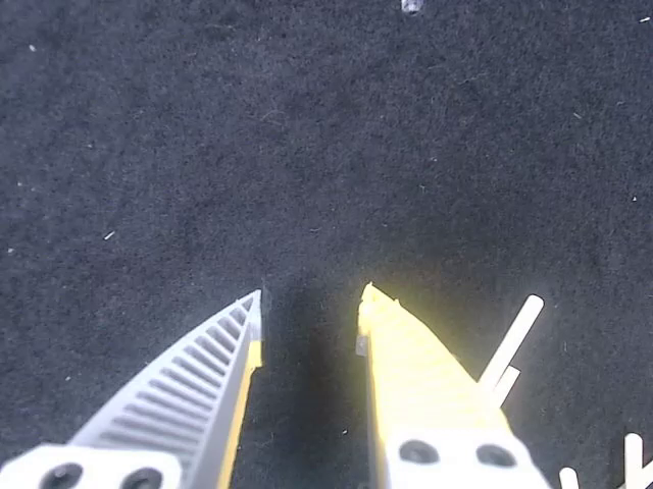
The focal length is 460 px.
Tell me the distance between the camera and pixel (568, 345). [centimetres] Use a full sentence.
From the viewpoint of this photo, pixel (568, 345) is 17.0 centimeters away.
Would you say pixel (96, 240) is behind pixel (107, 470), depth-wise, from the camera's view?
Yes.
Which is at a greater distance from the camera, pixel (394, 323) or pixel (87, 400)? Use a full sentence.
Of the pair pixel (394, 323) and pixel (87, 400), the one farther out is pixel (87, 400).
how far pixel (615, 417) from pixel (238, 80)
[centimetres] Use a full sentence.
The vector from pixel (615, 417) to pixel (238, 80) has a length of 18.3 centimeters.
